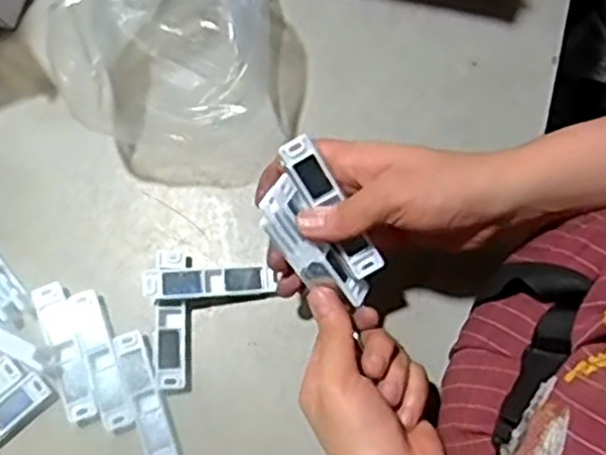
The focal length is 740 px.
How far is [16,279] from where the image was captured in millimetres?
523

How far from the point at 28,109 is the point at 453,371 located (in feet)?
1.193

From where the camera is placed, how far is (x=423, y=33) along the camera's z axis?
0.562 m

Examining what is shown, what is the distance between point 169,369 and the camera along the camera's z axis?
507 mm

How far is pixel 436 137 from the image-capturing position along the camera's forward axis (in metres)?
0.550

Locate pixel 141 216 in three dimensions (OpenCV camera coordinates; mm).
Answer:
(-116, -9, 540)

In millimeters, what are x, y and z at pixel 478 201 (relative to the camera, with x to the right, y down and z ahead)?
(97, -15, 402)

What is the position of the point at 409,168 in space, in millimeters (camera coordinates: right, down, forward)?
(60, -33, 410)

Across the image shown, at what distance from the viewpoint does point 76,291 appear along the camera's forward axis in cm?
52.8

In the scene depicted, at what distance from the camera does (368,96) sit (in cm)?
55.7

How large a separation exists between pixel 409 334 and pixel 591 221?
153mm

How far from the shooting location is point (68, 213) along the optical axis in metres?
0.543

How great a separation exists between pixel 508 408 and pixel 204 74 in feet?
1.055

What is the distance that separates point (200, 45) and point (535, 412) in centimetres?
36.6

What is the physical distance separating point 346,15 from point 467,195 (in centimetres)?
22.7

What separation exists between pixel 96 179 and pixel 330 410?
254 millimetres

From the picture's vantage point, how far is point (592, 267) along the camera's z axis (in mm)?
396

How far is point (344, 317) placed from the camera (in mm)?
451
